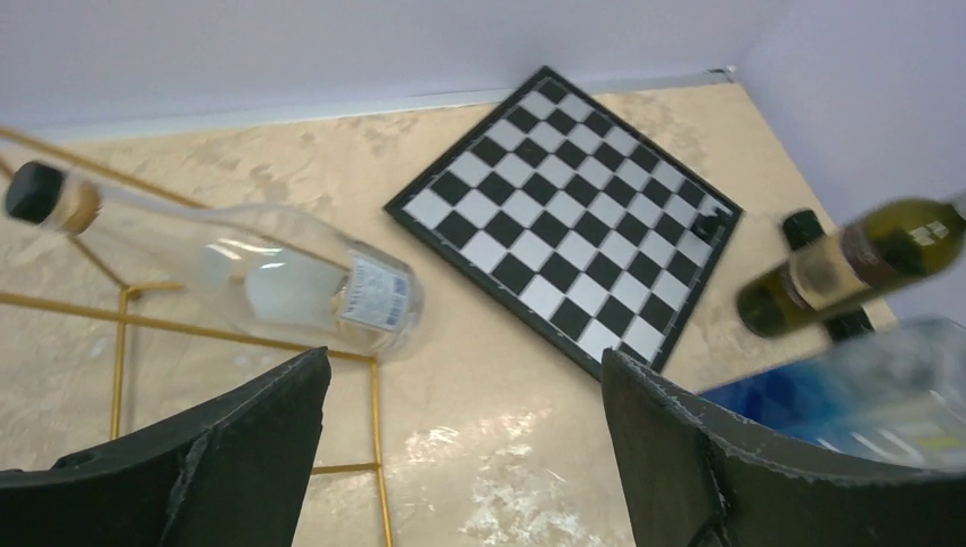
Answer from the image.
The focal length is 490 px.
- Is it the wine bottle located at column 897, row 245 or the cap located at column 34, row 187 that's closer to the gripper fingers?
- The cap sits closer.
